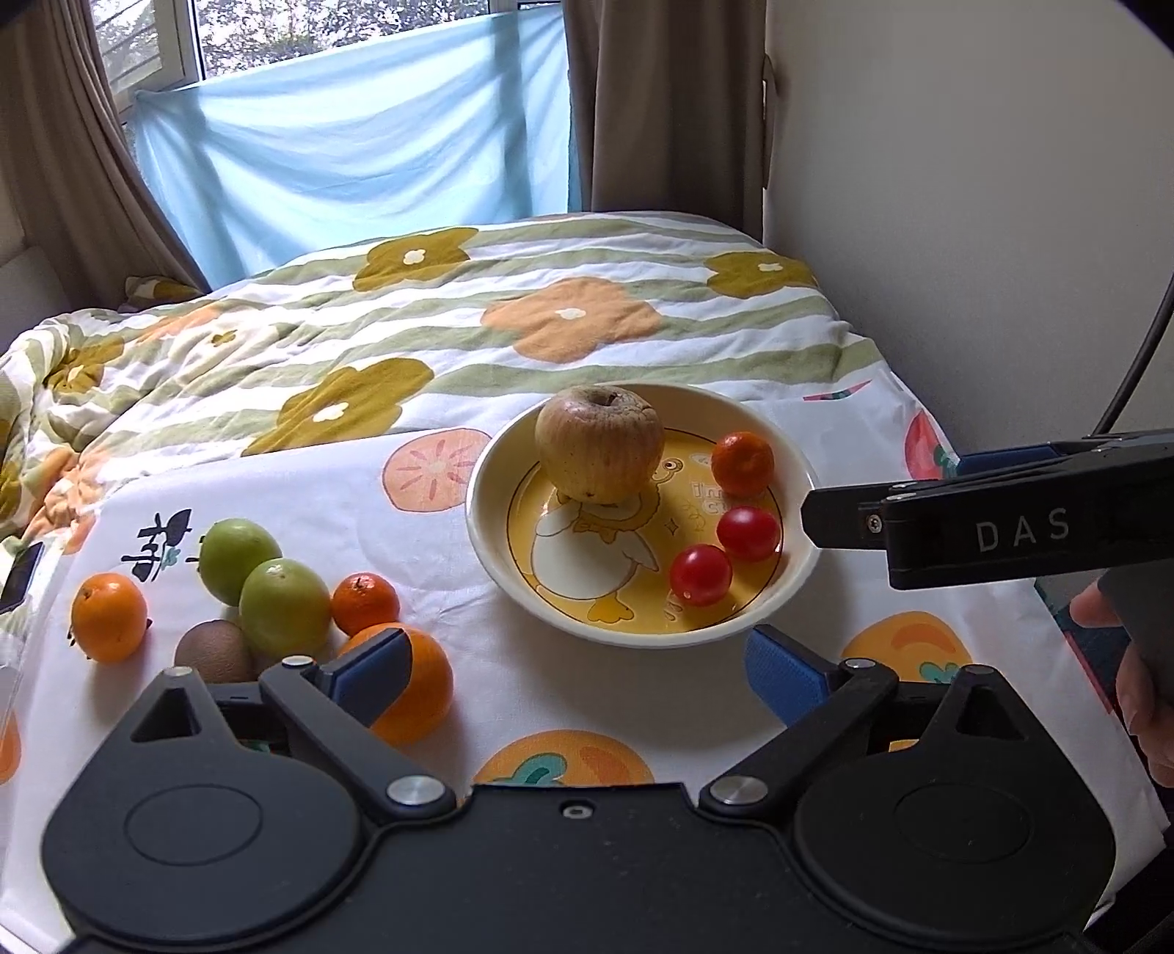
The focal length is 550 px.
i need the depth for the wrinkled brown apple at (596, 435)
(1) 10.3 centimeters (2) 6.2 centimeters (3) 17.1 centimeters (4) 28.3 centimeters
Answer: 4
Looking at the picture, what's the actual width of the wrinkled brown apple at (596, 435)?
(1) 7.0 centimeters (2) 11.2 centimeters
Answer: 1
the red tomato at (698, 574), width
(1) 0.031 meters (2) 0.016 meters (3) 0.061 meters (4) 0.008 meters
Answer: 1
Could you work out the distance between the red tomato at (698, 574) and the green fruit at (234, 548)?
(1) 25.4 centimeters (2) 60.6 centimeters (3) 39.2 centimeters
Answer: 1
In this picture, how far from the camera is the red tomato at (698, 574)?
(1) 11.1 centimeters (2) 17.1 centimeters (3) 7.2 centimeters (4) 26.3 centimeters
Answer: 4
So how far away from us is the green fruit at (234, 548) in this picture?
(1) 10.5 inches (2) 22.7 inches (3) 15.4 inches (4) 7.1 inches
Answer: 1
